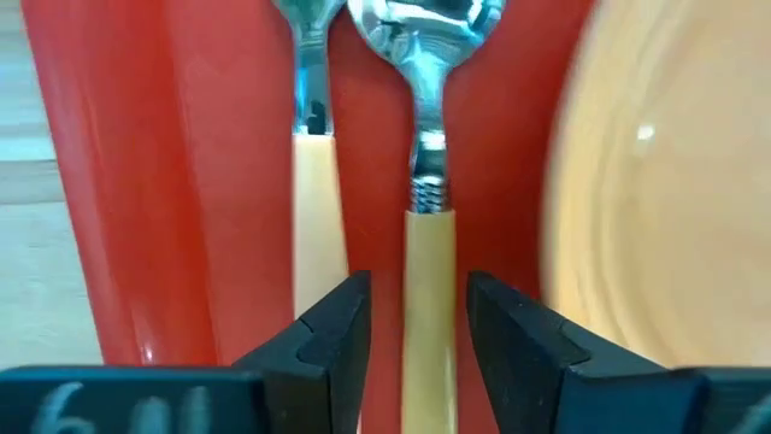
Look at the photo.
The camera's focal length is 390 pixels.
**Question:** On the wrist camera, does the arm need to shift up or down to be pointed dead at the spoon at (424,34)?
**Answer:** Move the hand up.

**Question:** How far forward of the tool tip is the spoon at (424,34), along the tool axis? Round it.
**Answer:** 1cm or so.

